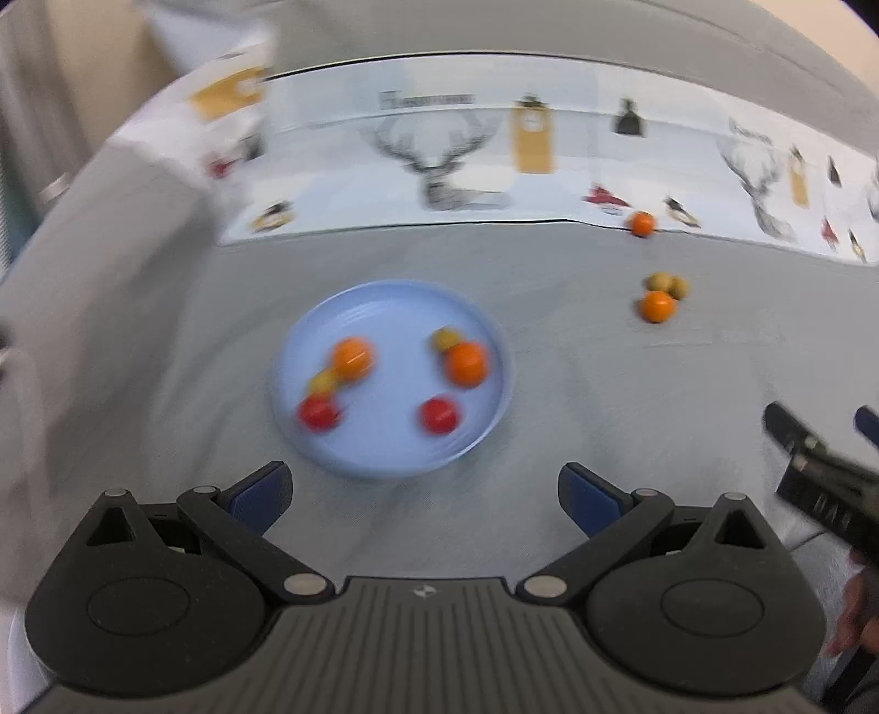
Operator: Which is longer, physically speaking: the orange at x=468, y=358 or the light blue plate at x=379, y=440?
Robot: The light blue plate.
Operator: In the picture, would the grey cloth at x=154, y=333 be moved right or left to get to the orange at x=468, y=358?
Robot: Right.
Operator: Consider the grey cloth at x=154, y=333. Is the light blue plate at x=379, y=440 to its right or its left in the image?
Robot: Right.
